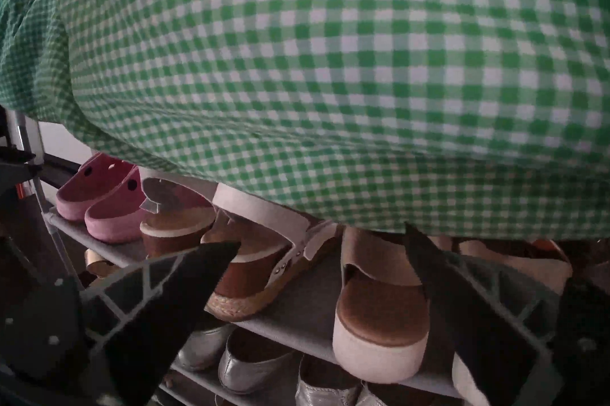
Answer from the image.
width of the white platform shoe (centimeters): 6.2
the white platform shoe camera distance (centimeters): 15.7
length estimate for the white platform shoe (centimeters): 9.5
